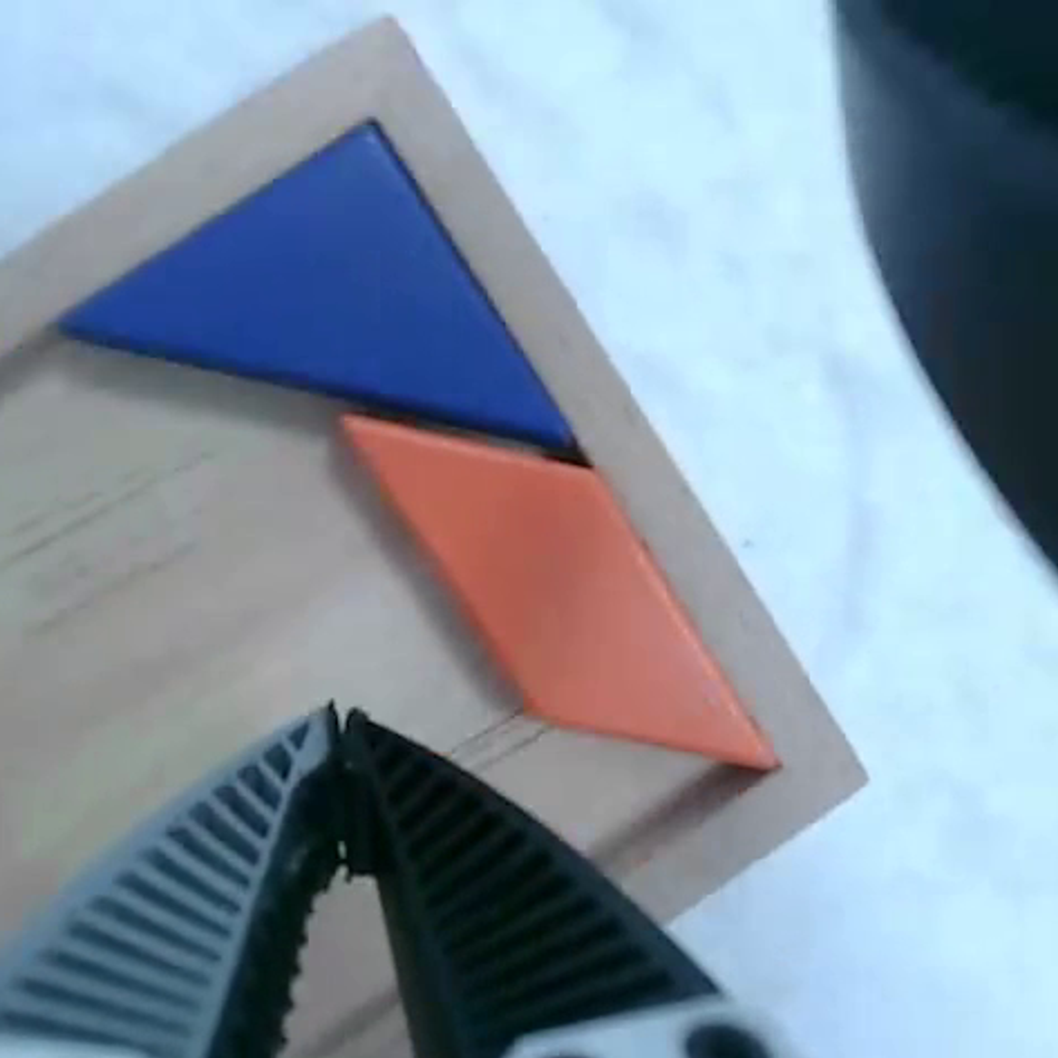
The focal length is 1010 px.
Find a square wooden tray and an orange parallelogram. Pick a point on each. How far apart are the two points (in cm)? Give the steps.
Square wooden tray: pixel (696, 616), depth ≈ 13.3 cm
Orange parallelogram: pixel (551, 593), depth ≈ 12.9 cm
Difference across the image ≈ 2.0 cm
Depth difference = 13.3 − 12.9 = 0.4 cm
Straight-line distance = √(difference across the image² + depth difference²) = √(2.0² + 0.4²) = 2.0 cm
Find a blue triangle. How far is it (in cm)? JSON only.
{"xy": [338, 291], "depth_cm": 12.5}
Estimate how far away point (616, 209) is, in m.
0.135
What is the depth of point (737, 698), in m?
0.135
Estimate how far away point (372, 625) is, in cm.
13.6
